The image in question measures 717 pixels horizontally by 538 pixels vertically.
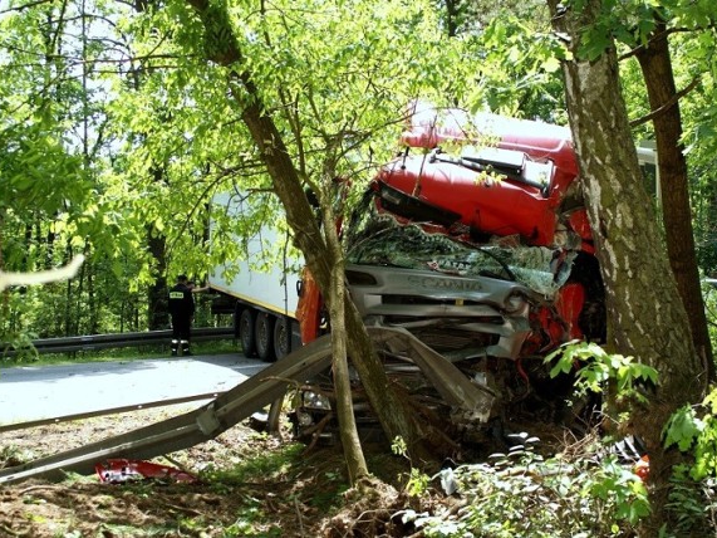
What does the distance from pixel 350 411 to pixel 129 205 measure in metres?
3.00

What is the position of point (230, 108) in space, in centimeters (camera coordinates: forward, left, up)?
(844, 113, 141)

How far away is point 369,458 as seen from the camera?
27.4 feet

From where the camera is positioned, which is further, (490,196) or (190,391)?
(190,391)

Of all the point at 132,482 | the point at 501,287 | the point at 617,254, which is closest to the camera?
the point at 617,254

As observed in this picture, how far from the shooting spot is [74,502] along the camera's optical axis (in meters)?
6.37

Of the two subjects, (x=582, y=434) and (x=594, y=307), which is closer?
(x=582, y=434)

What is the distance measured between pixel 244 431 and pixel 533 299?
10.9ft

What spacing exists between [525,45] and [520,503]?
269cm

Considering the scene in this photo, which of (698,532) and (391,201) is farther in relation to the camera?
(391,201)

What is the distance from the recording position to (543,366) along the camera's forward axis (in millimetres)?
9254

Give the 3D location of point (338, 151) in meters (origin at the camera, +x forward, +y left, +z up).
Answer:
(8.19, 0.17, 1.01)

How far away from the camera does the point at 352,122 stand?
316 inches

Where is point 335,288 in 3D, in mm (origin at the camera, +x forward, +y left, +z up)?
(7288, 172, -148)

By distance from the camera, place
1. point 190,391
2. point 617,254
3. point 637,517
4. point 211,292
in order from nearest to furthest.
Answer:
1. point 637,517
2. point 617,254
3. point 190,391
4. point 211,292

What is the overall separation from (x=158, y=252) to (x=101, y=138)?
414 cm

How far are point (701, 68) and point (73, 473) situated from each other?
232 inches

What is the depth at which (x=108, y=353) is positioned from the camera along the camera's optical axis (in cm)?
2182

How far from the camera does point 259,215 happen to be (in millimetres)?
9559

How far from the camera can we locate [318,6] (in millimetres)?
8661

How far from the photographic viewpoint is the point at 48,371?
16420 millimetres

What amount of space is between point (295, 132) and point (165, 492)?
9.96 ft

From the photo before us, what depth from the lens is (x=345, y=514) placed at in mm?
5986
